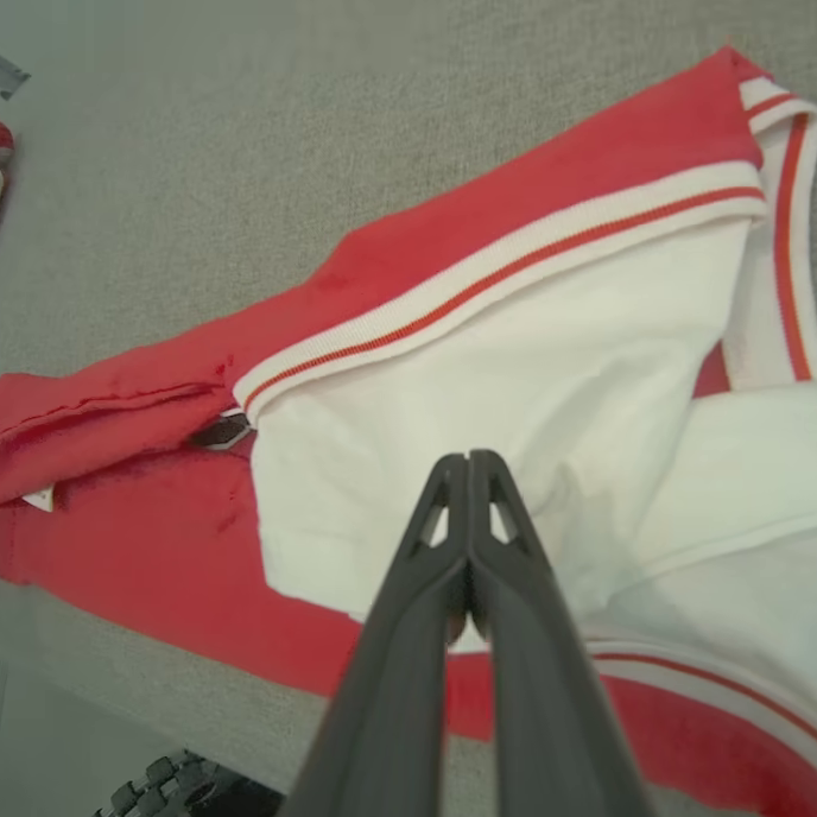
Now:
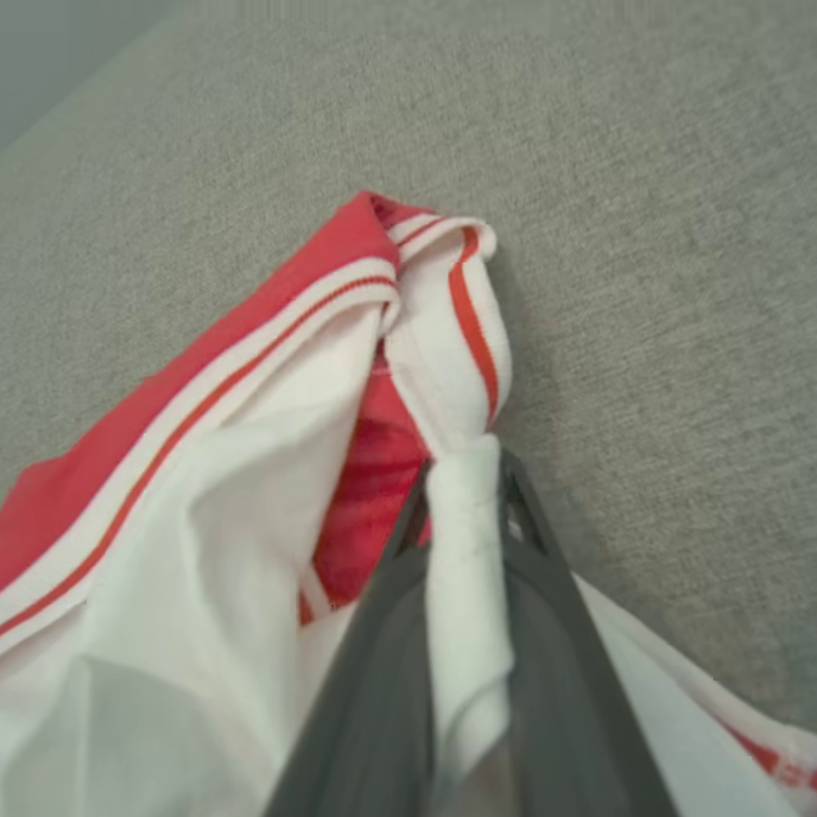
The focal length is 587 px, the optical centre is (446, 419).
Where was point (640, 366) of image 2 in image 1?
out of view
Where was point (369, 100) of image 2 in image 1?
out of view
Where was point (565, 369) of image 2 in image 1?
out of view
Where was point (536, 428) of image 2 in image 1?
out of view
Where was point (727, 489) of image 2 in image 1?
out of view
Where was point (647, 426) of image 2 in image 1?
out of view
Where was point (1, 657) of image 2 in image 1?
[357, 355]
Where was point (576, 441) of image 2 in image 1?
out of view
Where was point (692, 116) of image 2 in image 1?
out of view
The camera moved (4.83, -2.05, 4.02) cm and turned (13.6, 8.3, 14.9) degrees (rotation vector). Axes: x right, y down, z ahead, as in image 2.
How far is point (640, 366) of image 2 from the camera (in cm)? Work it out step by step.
Same point in image 1: out of view, so can't triangulate
Depth ≈ 11.9 cm
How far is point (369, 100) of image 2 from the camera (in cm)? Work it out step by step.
Same point in image 1: out of view, so can't triangulate
Depth ≈ 17.7 cm
